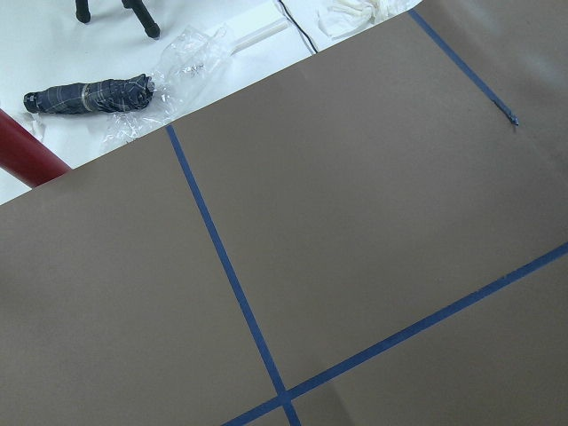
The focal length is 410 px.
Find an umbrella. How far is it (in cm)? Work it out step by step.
Pixel: (109, 95)
Edges: (87, 83), (91, 111)
Span in pixels = √((91 - 87)² + (111 - 83)²) = 28 px
Actual span ≈ 4.9 cm
Depth = focal length × actual span / span in pixels = 410 × 4.9 / 28 = 71.8 cm
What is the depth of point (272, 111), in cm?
57.6
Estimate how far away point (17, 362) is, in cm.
48.2
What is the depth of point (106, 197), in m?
0.559
